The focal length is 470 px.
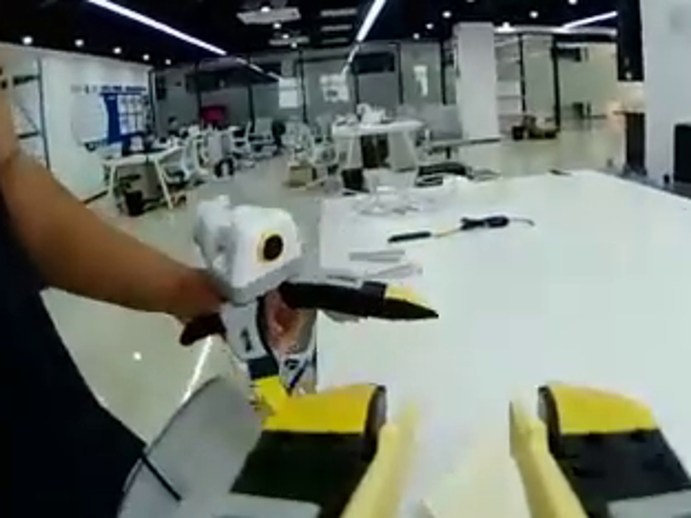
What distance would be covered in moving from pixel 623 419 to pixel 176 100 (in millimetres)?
7190

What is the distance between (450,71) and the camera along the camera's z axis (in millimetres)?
5612

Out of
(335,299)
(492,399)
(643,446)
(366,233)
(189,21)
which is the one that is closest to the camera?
(643,446)

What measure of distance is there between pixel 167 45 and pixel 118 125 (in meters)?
1.449

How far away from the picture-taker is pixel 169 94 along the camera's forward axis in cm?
634.8

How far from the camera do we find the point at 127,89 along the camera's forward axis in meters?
6.558

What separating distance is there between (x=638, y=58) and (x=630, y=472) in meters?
3.987

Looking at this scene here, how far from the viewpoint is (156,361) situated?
2.555 metres

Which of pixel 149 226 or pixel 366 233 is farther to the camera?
pixel 149 226

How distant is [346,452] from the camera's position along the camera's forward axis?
0.085 metres

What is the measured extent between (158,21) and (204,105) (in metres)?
1.452

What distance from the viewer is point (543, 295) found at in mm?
837

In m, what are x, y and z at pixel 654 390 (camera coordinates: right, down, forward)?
(0.390, 0.193, 0.503)

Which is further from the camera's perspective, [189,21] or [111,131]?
[111,131]

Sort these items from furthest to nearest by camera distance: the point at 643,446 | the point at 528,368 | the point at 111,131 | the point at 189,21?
the point at 111,131 > the point at 189,21 > the point at 528,368 > the point at 643,446

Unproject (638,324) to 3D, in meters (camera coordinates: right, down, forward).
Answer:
(0.475, 0.126, 0.661)

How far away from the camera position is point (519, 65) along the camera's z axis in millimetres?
5150

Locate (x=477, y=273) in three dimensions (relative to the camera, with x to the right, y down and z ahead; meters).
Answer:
(0.285, 0.034, 0.992)

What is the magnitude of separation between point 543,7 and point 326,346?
5.741 meters

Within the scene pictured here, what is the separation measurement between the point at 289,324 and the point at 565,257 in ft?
2.537

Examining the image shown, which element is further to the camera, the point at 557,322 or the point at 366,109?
the point at 366,109

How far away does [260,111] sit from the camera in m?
6.315

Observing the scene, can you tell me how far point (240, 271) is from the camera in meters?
0.371
